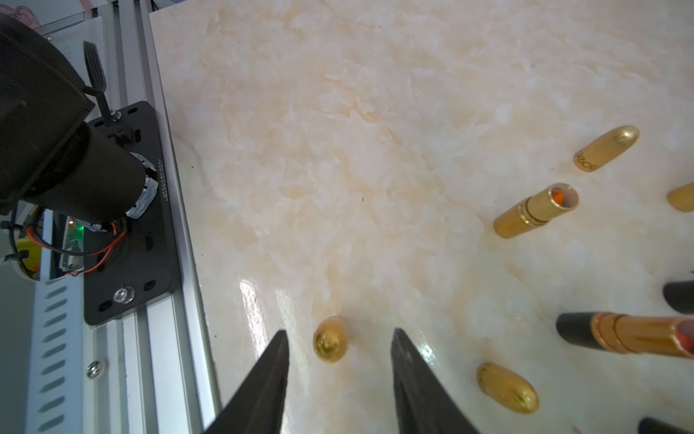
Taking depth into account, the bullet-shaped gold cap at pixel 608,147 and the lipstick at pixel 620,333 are 133 millimetres apart.
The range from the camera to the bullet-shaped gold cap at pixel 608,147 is 185 millimetres.
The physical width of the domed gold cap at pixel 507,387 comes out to 19 millimetres.
